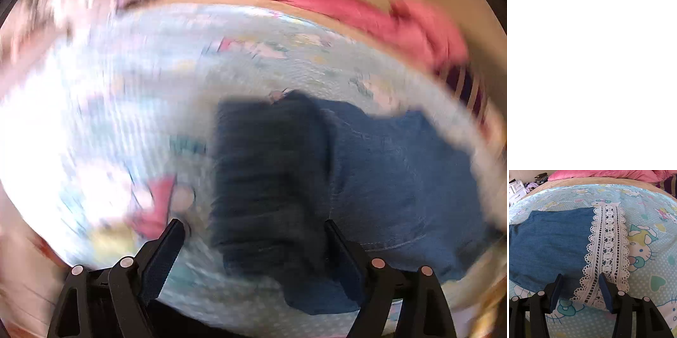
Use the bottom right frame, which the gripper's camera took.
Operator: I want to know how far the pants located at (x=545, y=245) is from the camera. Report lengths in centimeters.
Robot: I'd say 15.2 cm.
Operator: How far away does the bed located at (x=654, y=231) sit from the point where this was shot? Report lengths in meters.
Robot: Around 0.163 m.
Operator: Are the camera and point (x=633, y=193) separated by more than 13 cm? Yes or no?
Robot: Yes.
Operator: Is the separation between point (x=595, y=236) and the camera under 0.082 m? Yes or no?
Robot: No.
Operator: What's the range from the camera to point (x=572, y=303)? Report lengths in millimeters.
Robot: 104 mm or so.
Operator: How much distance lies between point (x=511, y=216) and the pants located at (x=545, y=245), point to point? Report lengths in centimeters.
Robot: About 53.3 cm.
